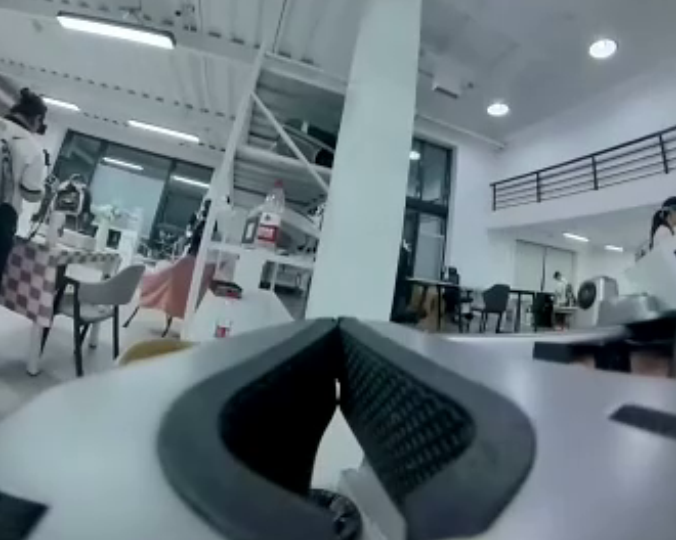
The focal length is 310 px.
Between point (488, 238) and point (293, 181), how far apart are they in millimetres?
7243

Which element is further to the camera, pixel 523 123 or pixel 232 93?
pixel 523 123

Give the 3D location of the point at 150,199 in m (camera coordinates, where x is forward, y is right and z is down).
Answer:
(4.757, -3.243, -1.051)

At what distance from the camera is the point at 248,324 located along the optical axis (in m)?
1.752

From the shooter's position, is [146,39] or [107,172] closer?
[146,39]

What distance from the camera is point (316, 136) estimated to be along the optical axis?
1365mm

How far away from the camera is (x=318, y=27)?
2020 millimetres

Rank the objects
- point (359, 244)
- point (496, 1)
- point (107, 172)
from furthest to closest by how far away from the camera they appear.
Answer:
point (107, 172) → point (496, 1) → point (359, 244)

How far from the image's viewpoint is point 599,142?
16.375 ft

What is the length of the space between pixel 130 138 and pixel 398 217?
17.412 feet

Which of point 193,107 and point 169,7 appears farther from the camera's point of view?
point 193,107

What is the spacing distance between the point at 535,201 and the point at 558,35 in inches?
151.46

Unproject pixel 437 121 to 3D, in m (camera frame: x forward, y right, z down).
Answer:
(6.776, 2.513, -3.532)

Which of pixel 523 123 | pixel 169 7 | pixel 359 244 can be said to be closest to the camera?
pixel 359 244

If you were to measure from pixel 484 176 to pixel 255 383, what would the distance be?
28.287 ft

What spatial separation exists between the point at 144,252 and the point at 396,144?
18.242 ft

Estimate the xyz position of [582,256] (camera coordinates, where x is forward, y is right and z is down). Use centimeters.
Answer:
(776.2, 697.7, 5.8)

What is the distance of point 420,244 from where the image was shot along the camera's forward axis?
23.429 ft

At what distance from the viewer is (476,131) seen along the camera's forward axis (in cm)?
724.2

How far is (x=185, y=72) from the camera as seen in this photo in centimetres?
294.4

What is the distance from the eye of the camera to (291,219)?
1524 millimetres

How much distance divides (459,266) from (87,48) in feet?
26.718

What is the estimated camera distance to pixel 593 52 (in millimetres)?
3625
